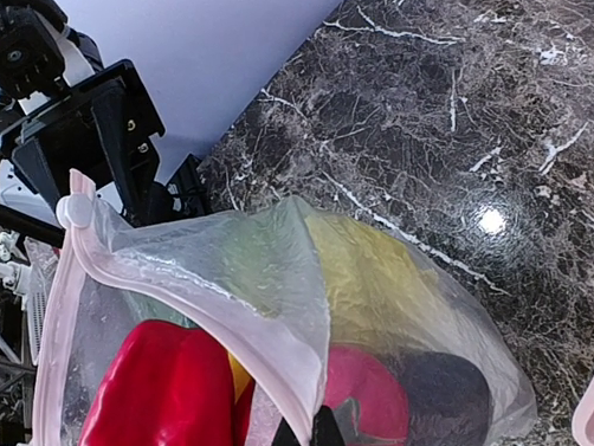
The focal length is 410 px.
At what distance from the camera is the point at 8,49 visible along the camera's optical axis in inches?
5.90

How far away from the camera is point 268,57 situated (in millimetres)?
687

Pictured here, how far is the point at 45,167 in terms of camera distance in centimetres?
19.5

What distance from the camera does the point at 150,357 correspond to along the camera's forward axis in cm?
14.3

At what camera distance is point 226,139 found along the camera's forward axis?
2.291 ft

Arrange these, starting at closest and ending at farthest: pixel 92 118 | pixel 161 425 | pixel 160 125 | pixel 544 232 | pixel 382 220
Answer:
pixel 161 425 → pixel 92 118 → pixel 160 125 → pixel 544 232 → pixel 382 220

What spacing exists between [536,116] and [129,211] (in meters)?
0.366

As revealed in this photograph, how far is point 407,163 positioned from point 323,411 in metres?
0.377

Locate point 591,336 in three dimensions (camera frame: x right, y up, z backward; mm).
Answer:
(229, -90, -251)

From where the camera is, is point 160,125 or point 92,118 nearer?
point 92,118

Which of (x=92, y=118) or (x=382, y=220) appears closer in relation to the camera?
(x=92, y=118)

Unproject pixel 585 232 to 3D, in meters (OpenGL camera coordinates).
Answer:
(0.241, -0.009, -0.280)

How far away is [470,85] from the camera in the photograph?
0.405 metres

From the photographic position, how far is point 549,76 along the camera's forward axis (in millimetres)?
342

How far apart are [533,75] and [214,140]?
0.579 m

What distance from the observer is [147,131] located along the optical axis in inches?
9.61

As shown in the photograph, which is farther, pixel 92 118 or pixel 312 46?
pixel 312 46

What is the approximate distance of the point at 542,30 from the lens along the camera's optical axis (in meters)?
0.359

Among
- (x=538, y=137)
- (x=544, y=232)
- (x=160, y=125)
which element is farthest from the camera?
(x=538, y=137)

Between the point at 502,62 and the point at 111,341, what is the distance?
1.463 feet

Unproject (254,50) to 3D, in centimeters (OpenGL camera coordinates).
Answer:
(-7.5, 30.4, -67.0)

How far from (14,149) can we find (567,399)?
418mm

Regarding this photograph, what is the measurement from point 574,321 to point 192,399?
0.290 meters
